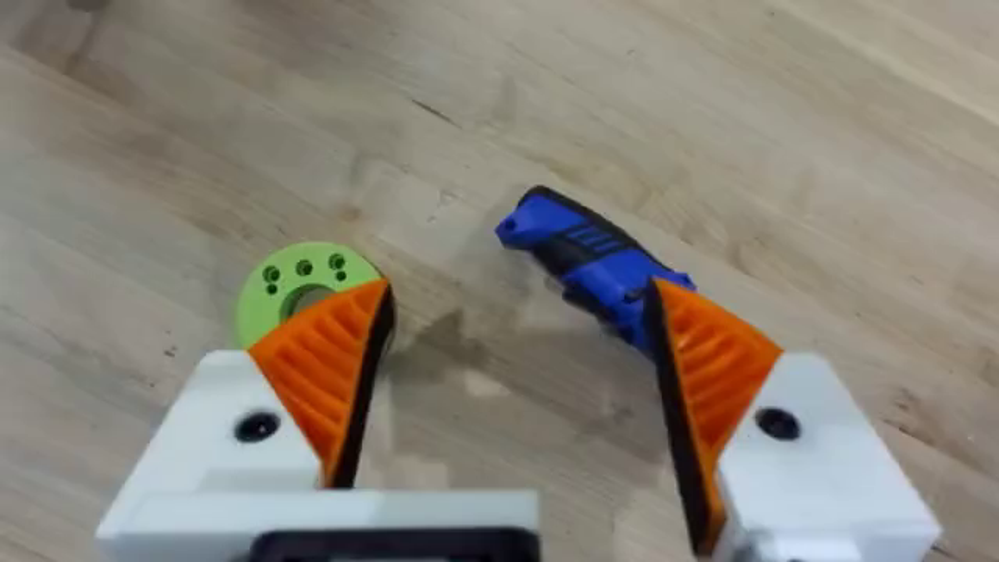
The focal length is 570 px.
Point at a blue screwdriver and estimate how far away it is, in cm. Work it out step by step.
Pixel: (586, 264)
Edges: (570, 300), (619, 228)
Size in the image = sqrt((619 - 570)^2 + (300 - 228)^2) = 87 px
True size: about 4.6 cm
Depth = focal length * true size / size in the image = 570 * 4.6 / 87 = 30.1 cm
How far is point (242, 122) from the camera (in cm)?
32.0
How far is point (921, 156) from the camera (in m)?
0.345
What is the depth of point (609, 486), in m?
0.314
